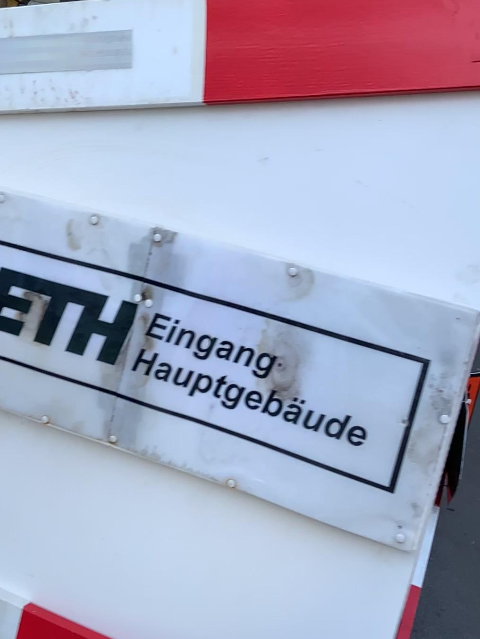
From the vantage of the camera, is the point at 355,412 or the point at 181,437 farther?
the point at 181,437

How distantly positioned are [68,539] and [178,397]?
0.28 metres

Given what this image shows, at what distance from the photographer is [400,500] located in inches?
36.3

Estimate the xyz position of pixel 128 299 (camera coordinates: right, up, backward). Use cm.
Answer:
(-14, 3, -98)

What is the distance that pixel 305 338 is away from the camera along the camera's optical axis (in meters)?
0.92

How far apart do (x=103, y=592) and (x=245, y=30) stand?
778 millimetres

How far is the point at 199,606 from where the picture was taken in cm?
103

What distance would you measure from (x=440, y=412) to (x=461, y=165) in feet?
0.98

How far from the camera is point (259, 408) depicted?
0.95 metres

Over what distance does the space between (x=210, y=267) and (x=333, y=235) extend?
6.3 inches

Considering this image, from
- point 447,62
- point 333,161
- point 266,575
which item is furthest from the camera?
point 266,575

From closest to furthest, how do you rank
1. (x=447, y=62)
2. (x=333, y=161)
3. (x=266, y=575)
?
(x=447, y=62)
(x=333, y=161)
(x=266, y=575)

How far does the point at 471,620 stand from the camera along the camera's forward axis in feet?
12.8

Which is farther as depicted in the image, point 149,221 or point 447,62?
point 149,221

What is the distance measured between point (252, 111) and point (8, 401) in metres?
0.52

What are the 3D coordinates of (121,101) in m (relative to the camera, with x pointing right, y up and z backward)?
(-0.16, 0.29, -0.99)

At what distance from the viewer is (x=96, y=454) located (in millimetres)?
1048

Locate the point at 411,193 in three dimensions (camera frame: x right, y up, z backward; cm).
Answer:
(21, 15, -91)

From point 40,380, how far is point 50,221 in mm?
217

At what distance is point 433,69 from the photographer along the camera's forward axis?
0.88 meters

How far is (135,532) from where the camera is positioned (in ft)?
3.42

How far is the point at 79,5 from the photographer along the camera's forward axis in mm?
990
